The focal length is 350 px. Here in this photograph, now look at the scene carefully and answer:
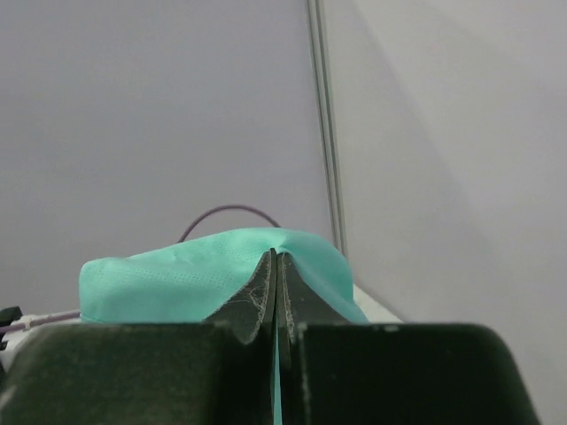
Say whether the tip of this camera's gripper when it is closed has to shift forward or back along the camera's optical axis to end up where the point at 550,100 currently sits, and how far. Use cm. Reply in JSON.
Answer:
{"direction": "forward", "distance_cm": 29.5}

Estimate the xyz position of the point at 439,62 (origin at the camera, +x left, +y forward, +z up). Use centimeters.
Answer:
(-26.0, 56.4, 24.8)

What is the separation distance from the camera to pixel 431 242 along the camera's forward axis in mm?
722

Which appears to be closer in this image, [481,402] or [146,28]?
[481,402]

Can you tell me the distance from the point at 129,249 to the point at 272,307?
0.781 meters

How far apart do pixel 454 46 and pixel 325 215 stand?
1.856 feet

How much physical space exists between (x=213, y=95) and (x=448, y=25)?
468mm

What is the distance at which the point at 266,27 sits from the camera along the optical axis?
75.7cm

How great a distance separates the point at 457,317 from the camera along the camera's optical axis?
72.8 cm

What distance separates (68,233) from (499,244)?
83.0cm

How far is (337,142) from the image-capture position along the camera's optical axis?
91.0 centimetres

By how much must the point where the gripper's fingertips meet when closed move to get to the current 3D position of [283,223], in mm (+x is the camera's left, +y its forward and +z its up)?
(-5, 803, -7)

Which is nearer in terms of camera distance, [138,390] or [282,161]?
[138,390]

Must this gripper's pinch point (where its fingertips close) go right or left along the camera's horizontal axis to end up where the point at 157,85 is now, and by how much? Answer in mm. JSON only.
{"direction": "left", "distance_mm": 253}

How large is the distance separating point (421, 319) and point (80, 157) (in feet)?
2.775

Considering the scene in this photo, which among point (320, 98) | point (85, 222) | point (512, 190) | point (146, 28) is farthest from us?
point (320, 98)

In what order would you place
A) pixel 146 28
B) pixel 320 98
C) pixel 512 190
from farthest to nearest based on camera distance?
pixel 320 98 > pixel 146 28 > pixel 512 190

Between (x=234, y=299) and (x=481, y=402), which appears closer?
(x=481, y=402)

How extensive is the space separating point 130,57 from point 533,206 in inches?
29.38

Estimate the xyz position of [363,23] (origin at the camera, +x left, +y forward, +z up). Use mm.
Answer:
(-162, 682, 377)

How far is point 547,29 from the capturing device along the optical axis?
1.390ft

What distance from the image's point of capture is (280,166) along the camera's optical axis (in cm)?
88.9

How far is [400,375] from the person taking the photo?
0.031 m

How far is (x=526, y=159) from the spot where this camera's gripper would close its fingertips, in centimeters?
50.7

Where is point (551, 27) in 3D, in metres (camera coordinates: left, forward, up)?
(-0.329, 0.419, 0.227)

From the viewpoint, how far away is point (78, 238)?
2.412 feet

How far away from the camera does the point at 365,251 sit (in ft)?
3.157
